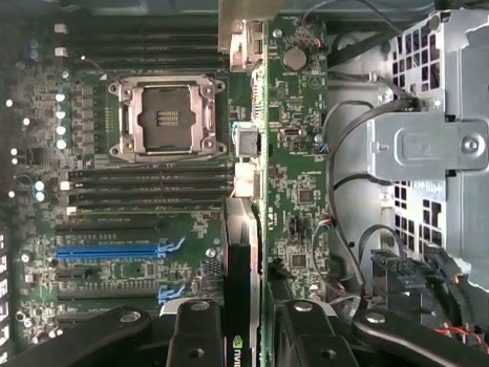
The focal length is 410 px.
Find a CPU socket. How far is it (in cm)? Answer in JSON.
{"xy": [167, 111], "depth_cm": 36.5}
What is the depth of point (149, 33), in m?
0.364
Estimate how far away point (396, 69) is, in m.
0.373
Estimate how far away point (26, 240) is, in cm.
36.6
